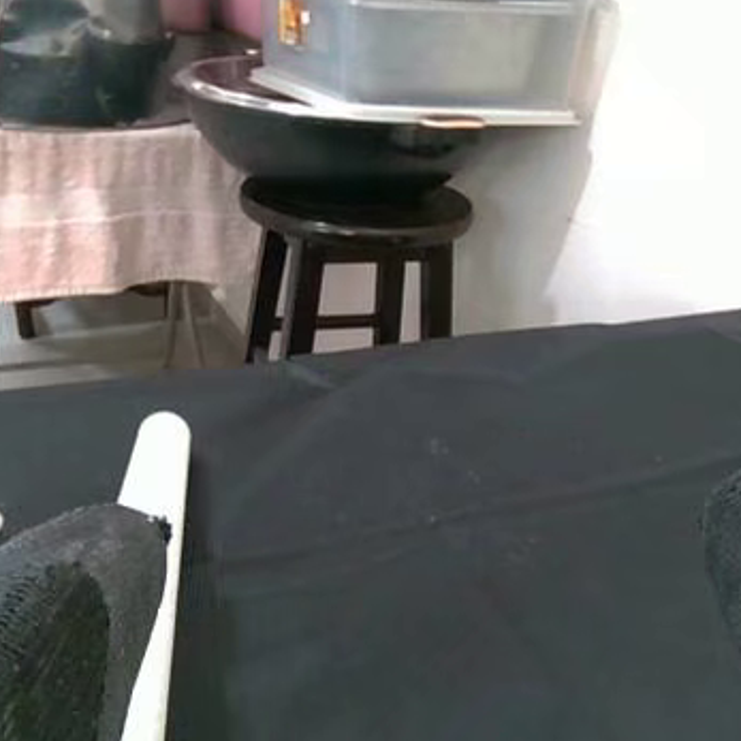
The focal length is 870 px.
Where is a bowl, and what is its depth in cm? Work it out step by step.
Location: (274, 137)
Edge pixels: (186, 95), (452, 175)
Size in the image = √((452 − 186)² + (175 − 95)²) = 278 px
True size ≈ 27.7 cm
Distance from the camera = focal length × true size ÷ size in the image = 870 × 27.7 ÷ 278 = 86.7 cm
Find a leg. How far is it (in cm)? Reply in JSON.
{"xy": [274, 246], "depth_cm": 89.8}
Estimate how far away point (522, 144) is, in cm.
90.8
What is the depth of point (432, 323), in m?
1.054
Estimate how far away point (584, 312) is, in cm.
87.1
